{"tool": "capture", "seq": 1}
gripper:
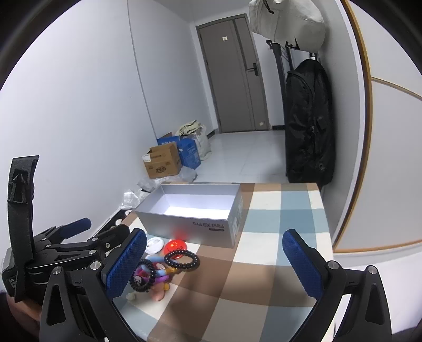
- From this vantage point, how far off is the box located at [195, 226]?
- 24.0 centimetres
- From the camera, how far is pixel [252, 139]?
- 209.9 centimetres
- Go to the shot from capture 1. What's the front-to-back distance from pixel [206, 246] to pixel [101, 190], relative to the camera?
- 66.2 centimetres
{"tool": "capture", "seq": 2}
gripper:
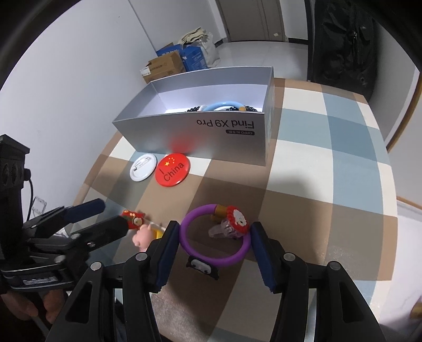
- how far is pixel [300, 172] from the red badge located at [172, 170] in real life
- 13.0 centimetres
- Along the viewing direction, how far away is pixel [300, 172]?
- 13.8 centimetres
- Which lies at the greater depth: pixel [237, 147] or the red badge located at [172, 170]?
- the red badge located at [172, 170]
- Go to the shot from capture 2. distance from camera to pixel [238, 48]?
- 148.3 centimetres
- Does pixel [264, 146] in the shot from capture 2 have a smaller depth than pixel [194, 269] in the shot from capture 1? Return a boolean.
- true
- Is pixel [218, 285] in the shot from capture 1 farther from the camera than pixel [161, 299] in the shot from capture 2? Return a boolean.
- true
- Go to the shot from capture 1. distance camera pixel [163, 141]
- 142.3 centimetres
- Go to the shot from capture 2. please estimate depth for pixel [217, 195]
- 15.0 centimetres
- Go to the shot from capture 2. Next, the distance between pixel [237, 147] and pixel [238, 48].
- 213.3 centimetres
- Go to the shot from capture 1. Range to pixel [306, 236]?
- 22.3 centimetres
